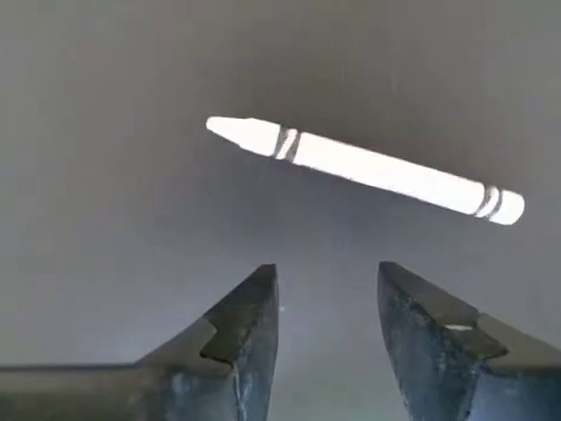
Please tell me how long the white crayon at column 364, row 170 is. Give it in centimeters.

9.8 centimeters

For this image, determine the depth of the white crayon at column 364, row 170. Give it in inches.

4.5 inches

